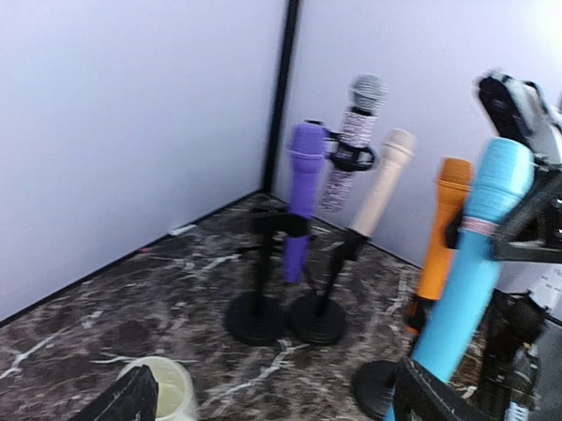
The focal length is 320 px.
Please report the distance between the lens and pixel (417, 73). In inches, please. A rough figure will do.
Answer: roughly 26 in
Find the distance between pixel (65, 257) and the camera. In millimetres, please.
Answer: roughly 510 mm
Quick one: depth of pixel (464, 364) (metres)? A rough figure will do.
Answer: roughly 0.49 m
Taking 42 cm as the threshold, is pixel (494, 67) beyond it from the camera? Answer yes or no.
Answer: yes
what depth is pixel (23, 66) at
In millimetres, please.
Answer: roughly 325 mm
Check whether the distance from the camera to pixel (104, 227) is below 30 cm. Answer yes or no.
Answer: no
